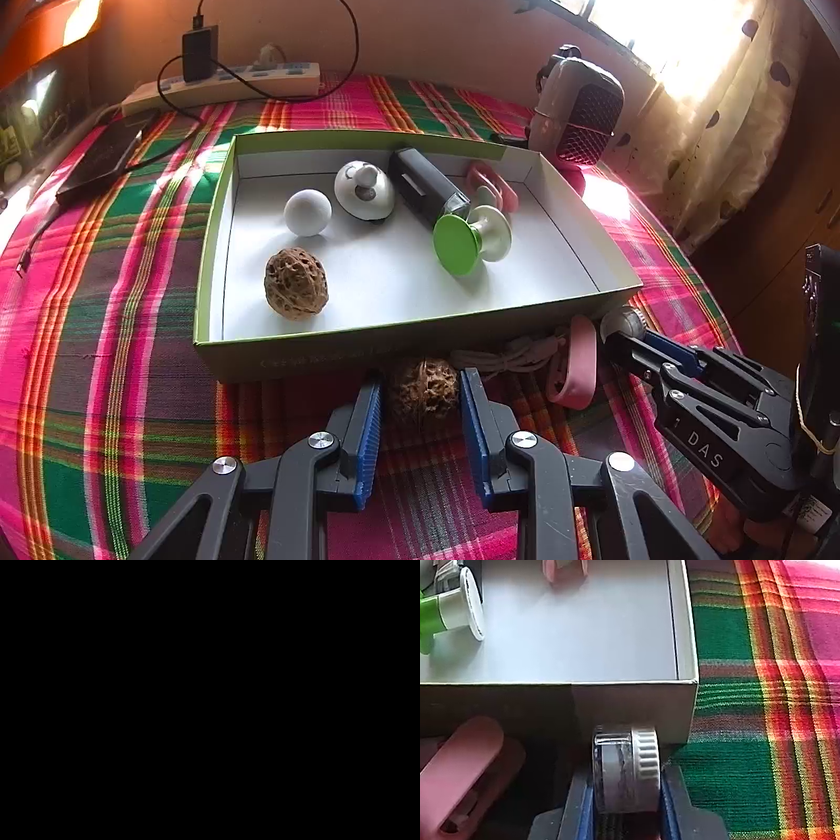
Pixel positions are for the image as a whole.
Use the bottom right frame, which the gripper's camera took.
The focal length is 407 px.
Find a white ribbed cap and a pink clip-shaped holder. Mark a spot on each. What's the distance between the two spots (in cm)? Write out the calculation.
White ribbed cap: pixel (645, 765), depth ≈ 11.0 cm
Pink clip-shaped holder: pixel (457, 782), depth ≈ 11.1 cm
Difference across the image ≈ 5.6 cm
Depth difference = 11.1 − 11.0 = 0.1 cm
Distance = √(difference across the image² + depth difference²) = √(5.6² + 0.1²) = 5.6 cm
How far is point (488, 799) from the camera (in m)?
0.12
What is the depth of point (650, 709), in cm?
12.5
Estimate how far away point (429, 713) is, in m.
0.13
